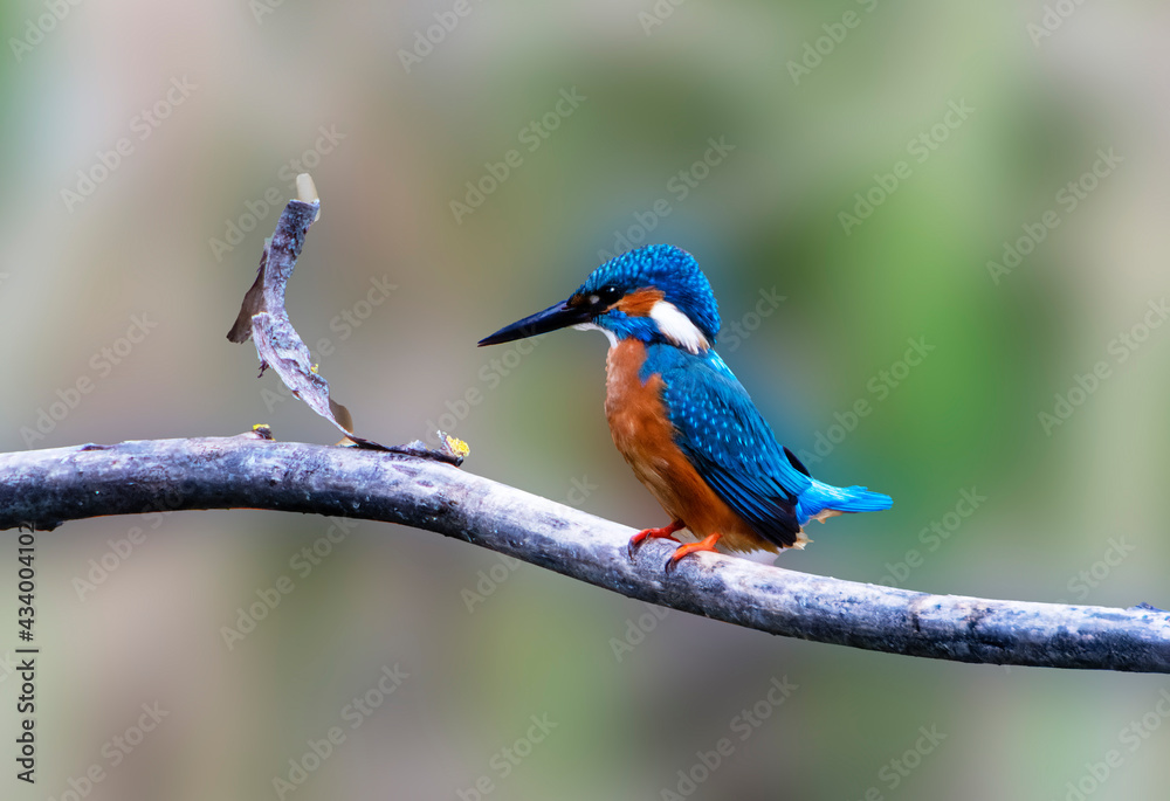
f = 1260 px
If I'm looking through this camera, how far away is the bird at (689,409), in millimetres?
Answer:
346 millimetres.
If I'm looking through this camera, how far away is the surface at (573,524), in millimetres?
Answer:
315 millimetres.
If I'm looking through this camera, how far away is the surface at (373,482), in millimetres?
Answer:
326 millimetres.
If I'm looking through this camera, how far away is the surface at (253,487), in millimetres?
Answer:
330 millimetres.
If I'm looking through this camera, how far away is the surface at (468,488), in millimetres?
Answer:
323 millimetres.
